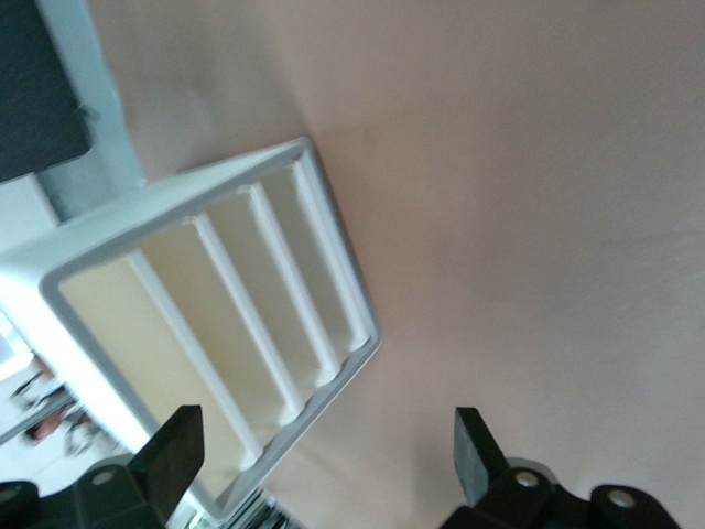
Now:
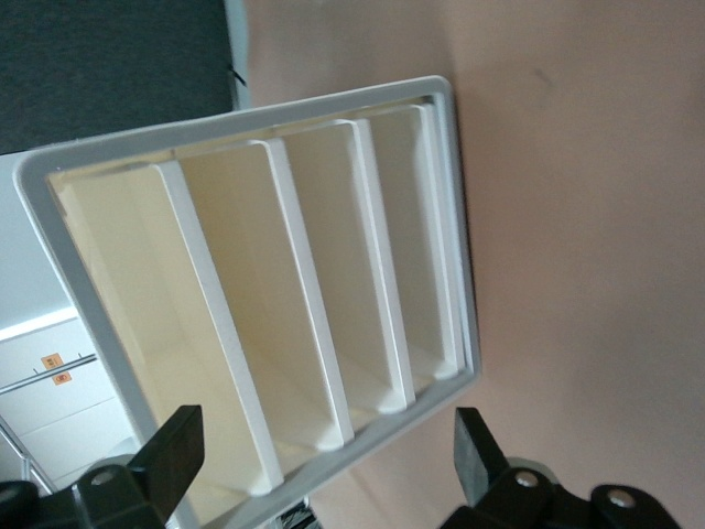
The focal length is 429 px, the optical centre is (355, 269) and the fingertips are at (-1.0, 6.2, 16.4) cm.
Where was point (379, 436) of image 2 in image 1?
[321, 404]
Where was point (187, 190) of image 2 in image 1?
[151, 266]
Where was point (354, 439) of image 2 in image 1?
[304, 409]
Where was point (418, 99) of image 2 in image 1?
[292, 158]
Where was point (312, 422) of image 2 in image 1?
[271, 408]
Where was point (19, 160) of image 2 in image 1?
[37, 277]
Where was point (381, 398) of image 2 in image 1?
[316, 377]
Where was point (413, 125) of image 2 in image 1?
[291, 177]
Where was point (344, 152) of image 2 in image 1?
[249, 210]
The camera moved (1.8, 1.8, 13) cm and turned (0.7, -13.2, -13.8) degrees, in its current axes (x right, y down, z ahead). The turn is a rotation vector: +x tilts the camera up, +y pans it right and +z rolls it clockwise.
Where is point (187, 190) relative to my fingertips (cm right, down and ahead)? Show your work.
Same point in image 1: (151, 266)
Lens distortion: small
Without the rotation = (151, 266) rotated by (-0.7, 13.2, 13.8) degrees = (267, 238)
Parallax in x = 267 − 187 = 80 px
Pixels from centre = 267 − 355 = -88 px
Depth = (focal length × move right − pixels from centre × move ahead) ÷ parallax = (429 × 1.8 − (-88) × 13) ÷ 80 = (772.2 − (-1144)) ÷ 80 = 1916.2 ÷ 80 = 24.0 cm
Right of the camera = (x − centre x) × depth ÷ focal length = (187 − 355) × 24.0 ÷ 429 = -9.4 cm
Down from the camera = (y − centre y) × depth ÷ focal length = (190 − 269) × 24.0 ÷ 429 = -4.4 cm
Offset = (right, down, depth) − fingertips = (-9.4, -4.4, 24.0) − (-1.0, 6.2, 16.4) = (-8.4, -10.6, 7.6) cm
Is that point where the fingertips would close? no
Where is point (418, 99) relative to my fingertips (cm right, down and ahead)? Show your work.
Same point in image 1: (292, 158)
Lens distortion: small
Without the rotation = (292, 158) rotated by (-0.7, 13.2, 13.8) degrees = (418, 164)
Parallax in y = 164 − 99 = 65 px
Pixels from centre = 164 − 269 = -105 px
Depth = (focal length × move down − pixels from centre × move ahead) ÷ parallax = (429 × 1.8 − (-105) × 13) ÷ 65 = (772.2 − (-1365)) ÷ 65 = 2137.2 ÷ 65 = 32.9 cm
Right of the camera = (x − centre x) × depth ÷ focal length = (418 − 355) × 32.9 ÷ 429 = 4.8 cm
Down from the camera = (y − centre y) × depth ÷ focal length = (99 − 269) × 32.9 ÷ 429 = -13.0 cm
Offset = (right, down, depth) − fingertips = (4.8, -13.0, 32.9) − (-1.0, 6.2, 16.4) = (5.8, -19.2, 16.5) cm
Is that point where the fingertips would close? no
